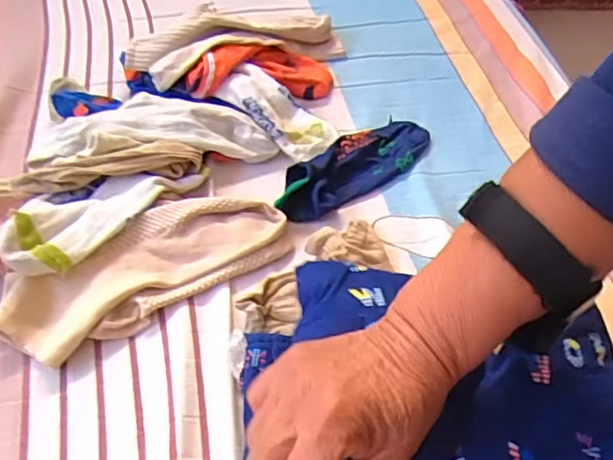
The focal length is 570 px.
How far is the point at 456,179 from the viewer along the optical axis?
549 millimetres

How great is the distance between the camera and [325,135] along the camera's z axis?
21.99 inches

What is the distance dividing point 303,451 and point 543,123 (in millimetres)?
187

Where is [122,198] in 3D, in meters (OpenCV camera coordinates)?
(-0.149, -0.026, 0.468)

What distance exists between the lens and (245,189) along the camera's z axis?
1.751 feet

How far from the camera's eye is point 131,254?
0.458 metres

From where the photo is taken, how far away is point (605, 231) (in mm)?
251

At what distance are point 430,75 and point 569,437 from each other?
17.83 inches

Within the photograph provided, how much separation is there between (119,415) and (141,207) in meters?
0.164

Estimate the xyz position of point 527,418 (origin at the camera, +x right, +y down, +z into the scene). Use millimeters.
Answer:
(125, 107, 317)

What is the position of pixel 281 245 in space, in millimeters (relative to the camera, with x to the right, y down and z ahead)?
(-20, 13, 477)

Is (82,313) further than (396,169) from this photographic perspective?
No

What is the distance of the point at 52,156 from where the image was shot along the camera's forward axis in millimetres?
512

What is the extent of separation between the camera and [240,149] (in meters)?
0.536

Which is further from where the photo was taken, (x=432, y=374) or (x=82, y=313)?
(x=82, y=313)

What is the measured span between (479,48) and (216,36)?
33.2cm

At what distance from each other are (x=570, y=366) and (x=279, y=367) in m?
0.188

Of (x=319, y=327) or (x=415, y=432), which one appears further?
(x=319, y=327)

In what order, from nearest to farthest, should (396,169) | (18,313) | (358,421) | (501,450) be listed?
(358,421), (501,450), (18,313), (396,169)

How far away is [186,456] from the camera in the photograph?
36.6cm

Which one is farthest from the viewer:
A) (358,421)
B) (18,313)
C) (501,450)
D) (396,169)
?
(396,169)

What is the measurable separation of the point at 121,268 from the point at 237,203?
0.105 metres

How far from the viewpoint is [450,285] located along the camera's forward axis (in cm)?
27.0
